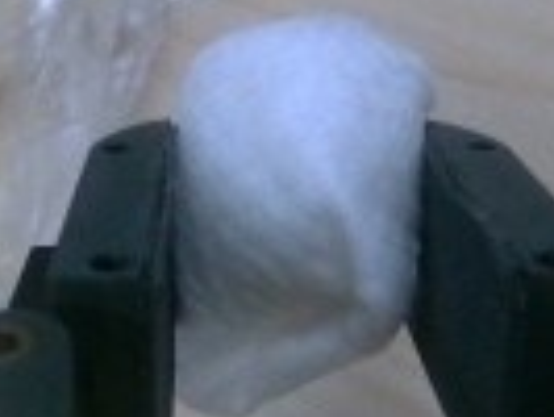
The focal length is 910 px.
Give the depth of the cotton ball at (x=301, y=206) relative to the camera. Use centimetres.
roughly 9.4 centimetres
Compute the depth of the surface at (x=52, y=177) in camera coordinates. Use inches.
roughly 6.6 inches
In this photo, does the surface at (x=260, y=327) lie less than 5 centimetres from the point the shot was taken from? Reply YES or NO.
NO
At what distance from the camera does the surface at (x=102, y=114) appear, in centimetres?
roughly 17.5 centimetres
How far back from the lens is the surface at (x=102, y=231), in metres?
roughly 0.081 metres
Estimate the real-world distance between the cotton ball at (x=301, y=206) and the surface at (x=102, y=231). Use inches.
roughly 0.9 inches
